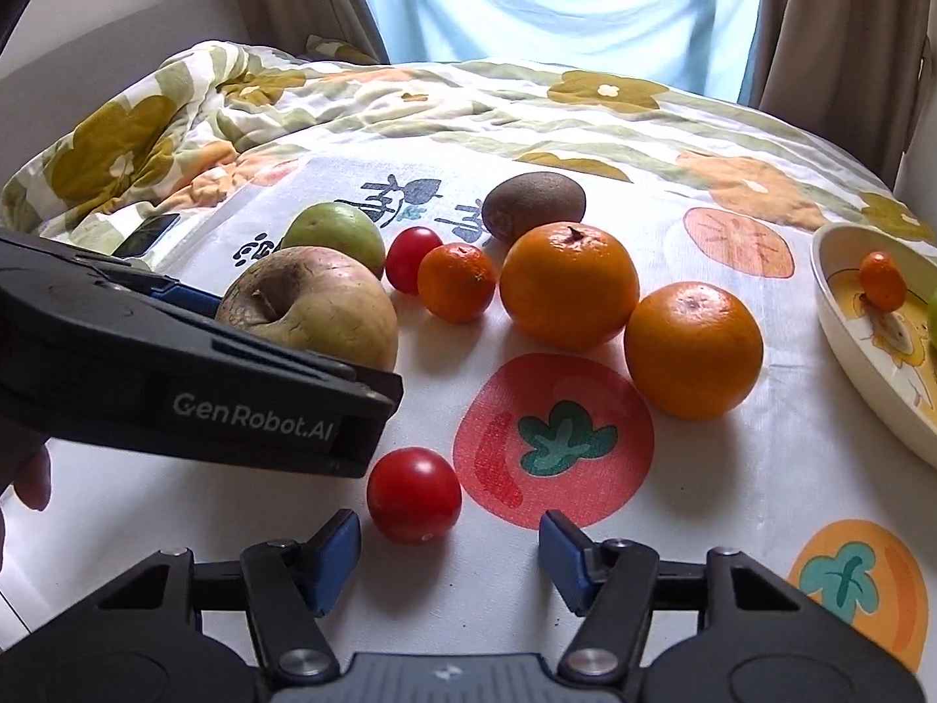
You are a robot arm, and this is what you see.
Should someone behind the camera, looking the same way, grab the apple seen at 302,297 with their right or left hand if they want to reach across their body?
right

Using top-left origin pixel coordinates, which of the red cherry tomato seen at 412,487 or the apple has the minimum vertical coordinate?
the apple

Suppose the image were accidentally flipped left-to-right. On which side of centre would the apple then be, left or right?
right

